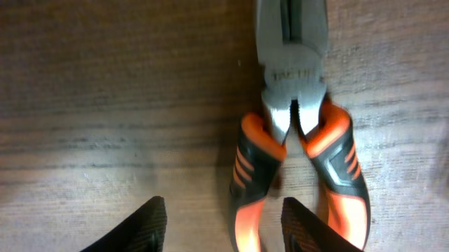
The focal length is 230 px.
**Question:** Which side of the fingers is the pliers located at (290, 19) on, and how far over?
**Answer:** Right 1.7cm

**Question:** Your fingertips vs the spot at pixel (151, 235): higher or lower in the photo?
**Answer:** Higher

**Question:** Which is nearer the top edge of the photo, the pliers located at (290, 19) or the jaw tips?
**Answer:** The pliers located at (290, 19)

